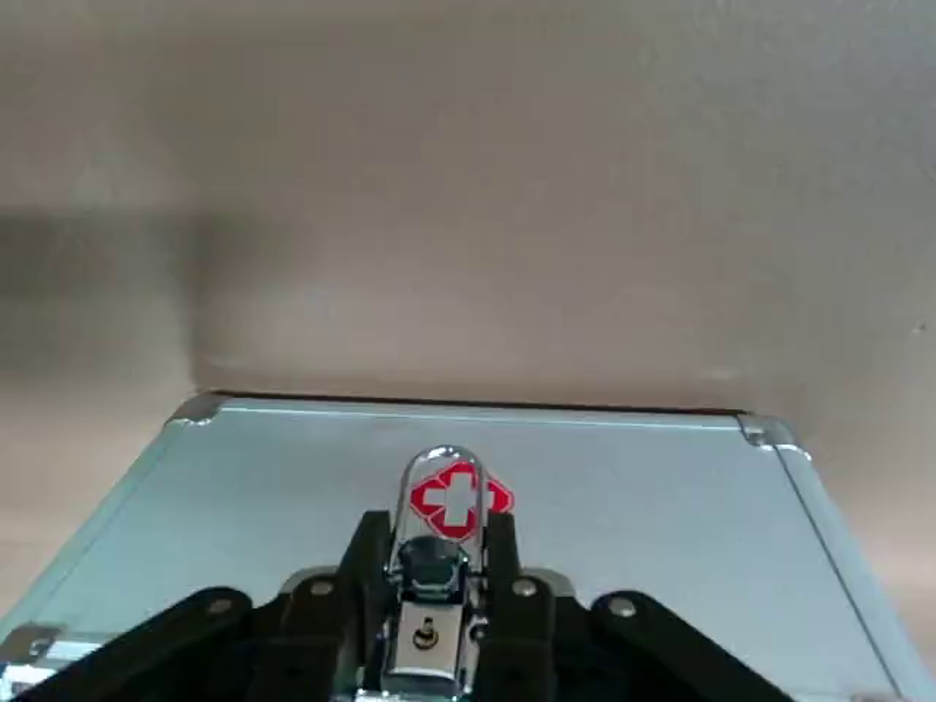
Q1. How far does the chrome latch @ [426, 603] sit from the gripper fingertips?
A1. I estimate 0.7 in.

